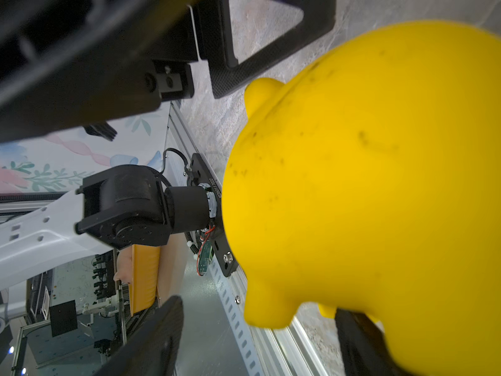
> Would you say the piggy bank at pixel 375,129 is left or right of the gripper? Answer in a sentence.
With the gripper as reference, the piggy bank at pixel 375,129 sits to the right.
